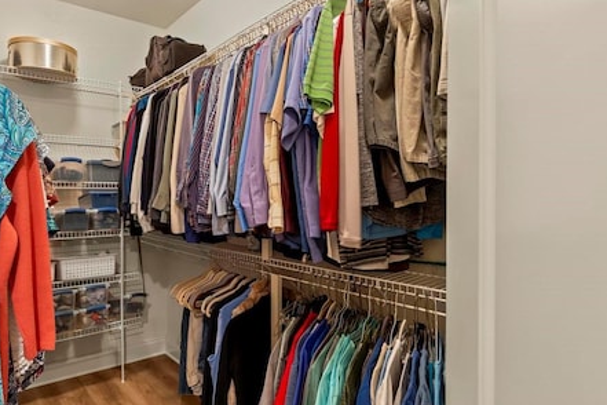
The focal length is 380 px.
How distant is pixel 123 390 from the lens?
2.39 m

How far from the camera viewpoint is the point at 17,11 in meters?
2.33

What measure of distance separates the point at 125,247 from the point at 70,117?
1.04 meters

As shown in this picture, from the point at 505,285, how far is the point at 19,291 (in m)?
0.99

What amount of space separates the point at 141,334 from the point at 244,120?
2.31m

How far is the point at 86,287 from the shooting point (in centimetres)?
237

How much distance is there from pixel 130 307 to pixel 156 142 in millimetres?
1338

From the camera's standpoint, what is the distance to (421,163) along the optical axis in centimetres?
101

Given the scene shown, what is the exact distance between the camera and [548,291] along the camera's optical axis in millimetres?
423

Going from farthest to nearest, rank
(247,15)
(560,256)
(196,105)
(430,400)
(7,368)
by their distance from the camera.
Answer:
(247,15) > (196,105) > (430,400) > (7,368) > (560,256)

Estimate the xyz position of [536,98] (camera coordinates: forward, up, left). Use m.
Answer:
(0.43, 0.11, -0.24)

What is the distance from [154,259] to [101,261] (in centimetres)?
58

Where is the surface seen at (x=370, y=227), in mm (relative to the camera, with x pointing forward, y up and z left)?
(1157, -74, -189)

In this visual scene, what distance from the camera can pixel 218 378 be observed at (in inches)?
59.8

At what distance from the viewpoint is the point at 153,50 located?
238 centimetres

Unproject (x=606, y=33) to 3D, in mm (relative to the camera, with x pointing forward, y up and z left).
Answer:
(390, 157, -276)

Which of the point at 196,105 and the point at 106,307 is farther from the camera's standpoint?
the point at 106,307

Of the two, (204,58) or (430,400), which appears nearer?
(430,400)

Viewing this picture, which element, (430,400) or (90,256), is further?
(90,256)

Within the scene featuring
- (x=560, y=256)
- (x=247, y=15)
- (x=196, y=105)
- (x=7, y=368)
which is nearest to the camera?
(x=560, y=256)

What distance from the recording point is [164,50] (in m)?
2.31

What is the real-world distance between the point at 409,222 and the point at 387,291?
0.40 meters

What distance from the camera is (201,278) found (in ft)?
6.88
